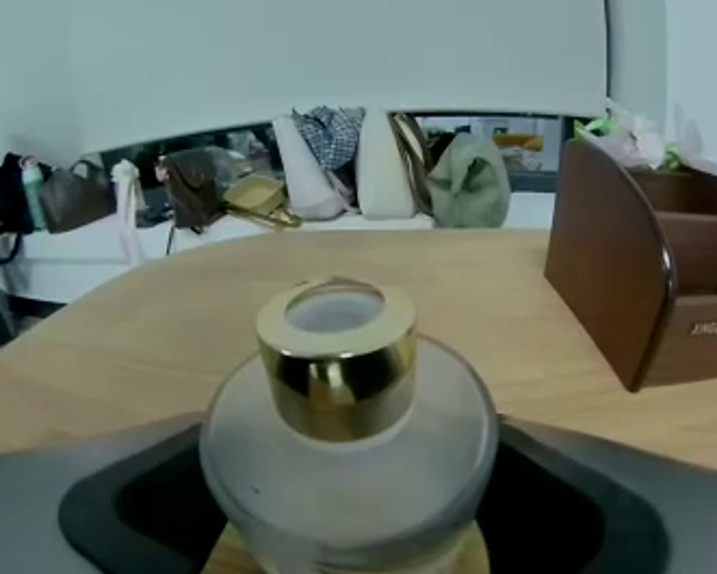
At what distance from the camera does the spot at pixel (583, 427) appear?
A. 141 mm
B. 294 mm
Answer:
A
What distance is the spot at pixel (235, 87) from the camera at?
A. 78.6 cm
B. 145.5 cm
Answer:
A
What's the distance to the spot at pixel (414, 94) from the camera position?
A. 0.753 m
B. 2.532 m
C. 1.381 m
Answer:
A
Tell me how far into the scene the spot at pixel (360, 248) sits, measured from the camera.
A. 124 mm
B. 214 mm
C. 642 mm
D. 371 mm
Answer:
D
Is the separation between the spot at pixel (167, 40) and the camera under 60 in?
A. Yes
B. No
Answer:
A
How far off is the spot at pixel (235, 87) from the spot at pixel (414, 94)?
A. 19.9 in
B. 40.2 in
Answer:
A
